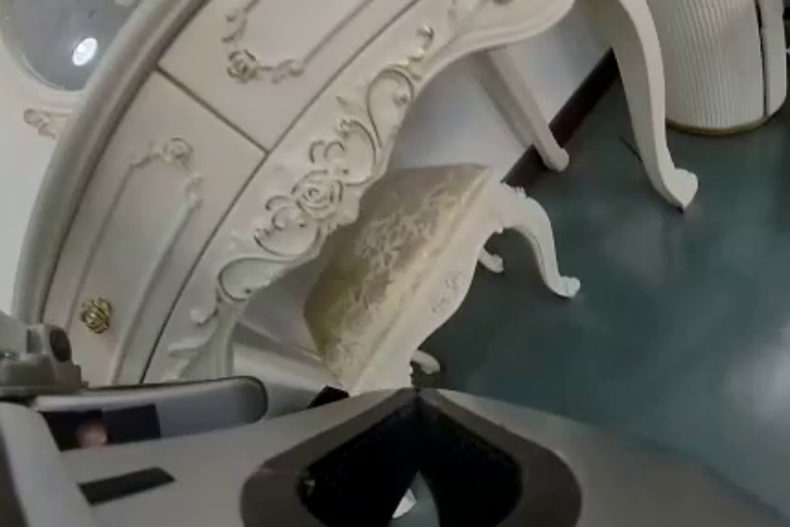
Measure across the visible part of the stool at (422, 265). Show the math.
Physical span: about 39.4 cm
Endpoints: (307, 327), (536, 205)
Apparent span = sqrt((536 - 307)^2 + (327 - 205)^2) = 259 px
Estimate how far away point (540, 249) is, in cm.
45.0
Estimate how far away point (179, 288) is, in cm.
20.1
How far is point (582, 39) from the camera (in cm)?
70.0
